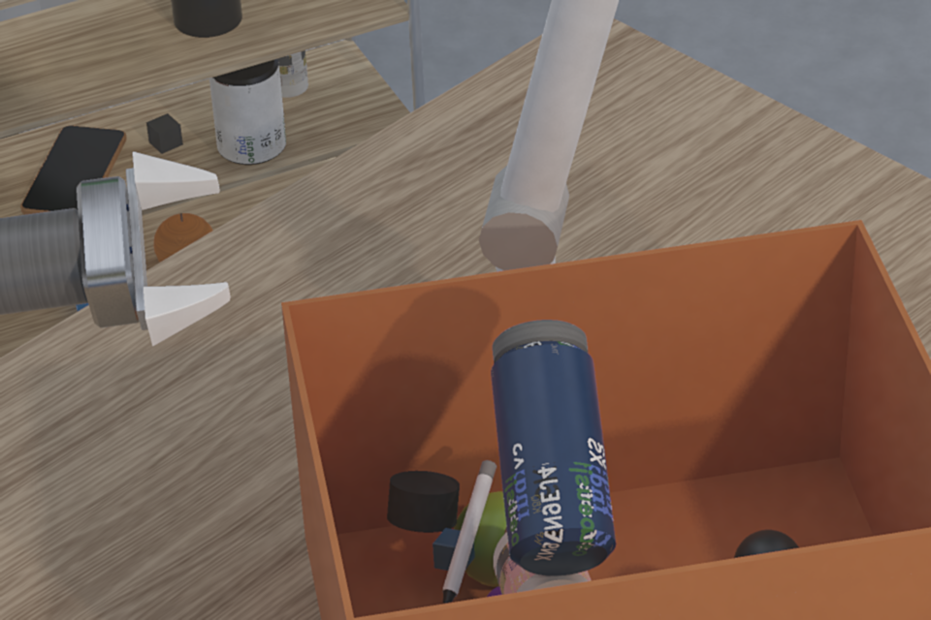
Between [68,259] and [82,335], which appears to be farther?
[82,335]

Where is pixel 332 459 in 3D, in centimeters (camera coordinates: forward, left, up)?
(185.6, 9.3, -10.5)

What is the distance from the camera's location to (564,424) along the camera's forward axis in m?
1.636

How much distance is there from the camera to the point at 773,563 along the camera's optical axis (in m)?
1.569

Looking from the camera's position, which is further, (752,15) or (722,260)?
(752,15)

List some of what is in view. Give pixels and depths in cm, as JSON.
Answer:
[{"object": "jar", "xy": [551, 449], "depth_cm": 162.8}]

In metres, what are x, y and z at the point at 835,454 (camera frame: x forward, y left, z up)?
(1.944, -0.271, -0.106)

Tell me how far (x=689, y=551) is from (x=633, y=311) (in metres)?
0.184

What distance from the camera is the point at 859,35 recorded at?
3.762 m

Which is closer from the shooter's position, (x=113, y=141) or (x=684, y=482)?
(x=684, y=482)

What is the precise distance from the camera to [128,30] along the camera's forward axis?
9.096 ft

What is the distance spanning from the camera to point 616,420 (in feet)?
6.175

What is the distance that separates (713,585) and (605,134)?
766mm

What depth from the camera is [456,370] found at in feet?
5.986

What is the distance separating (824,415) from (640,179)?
372 millimetres

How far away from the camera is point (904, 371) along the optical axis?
174.5 centimetres

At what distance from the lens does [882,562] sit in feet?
5.204

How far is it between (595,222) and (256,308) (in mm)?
291
